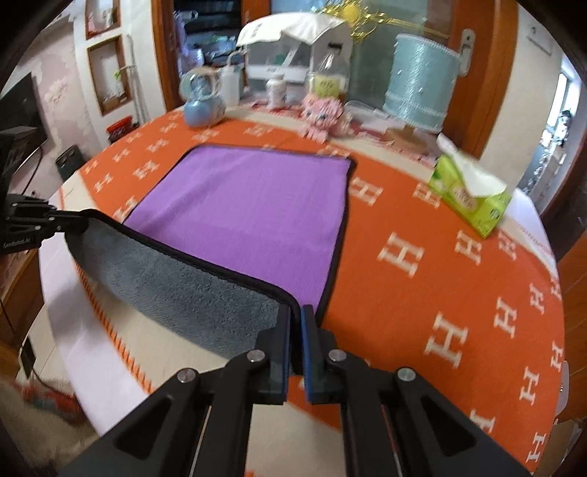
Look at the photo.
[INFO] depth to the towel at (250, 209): 260 millimetres
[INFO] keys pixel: not in frame
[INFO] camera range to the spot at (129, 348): 158 millimetres
